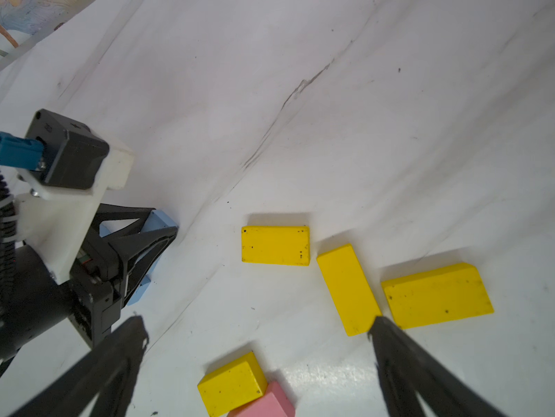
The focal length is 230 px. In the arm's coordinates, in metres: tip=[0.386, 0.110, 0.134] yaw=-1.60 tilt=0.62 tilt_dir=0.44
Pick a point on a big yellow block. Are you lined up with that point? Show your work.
Big yellow block: pixel (236, 384)
Spot straight below the gripper: (299, 271)
Offset right in the image: about -0.054 m
Offset up in the image: about -0.095 m
Image right, in the arm's axes = (cos(yaw), sin(yaw)) = (cos(-1.60), sin(-1.60)) = (-0.029, -1.000)
Image up, in the arm's axes = (-sin(yaw), cos(yaw)) = (1.000, -0.029)
Move = offset right * image right + offset up * image up = -0.054 * (-0.029, -1.000) + (-0.095) * (1.000, -0.029) = (-0.093, 0.057) m
Target = tip + move = (0.386, 0.110) + (-0.093, 0.057) = (0.293, 0.167) m
Length of the move = sqrt((-0.093)^2 + 0.057^2) = 0.109 m
Lined up (within 0.02 m)? 0.109 >= 0.02, so no
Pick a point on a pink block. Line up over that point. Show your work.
Pink block: pixel (273, 404)
Spot straight below the gripper: (299, 271)
Offset right in the image: about -0.020 m
Offset up in the image: about -0.103 m
Image right, in the arm's axes = (cos(yaw), sin(yaw)) = (cos(-1.60), sin(-1.60)) = (-0.029, -1.000)
Image up, in the arm's axes = (-sin(yaw), cos(yaw)) = (1.000, -0.029)
Move = offset right * image right + offset up * image up = -0.020 * (-0.029, -1.000) + (-0.103) * (1.000, -0.029) = (-0.102, 0.023) m
Target = tip + move = (0.386, 0.110) + (-0.102, 0.023) = (0.284, 0.133) m
Length of the move = sqrt((-0.102)^2 + 0.023^2) = 0.105 m
Already lined up (within 0.02 m)? 0.105 >= 0.02, so no
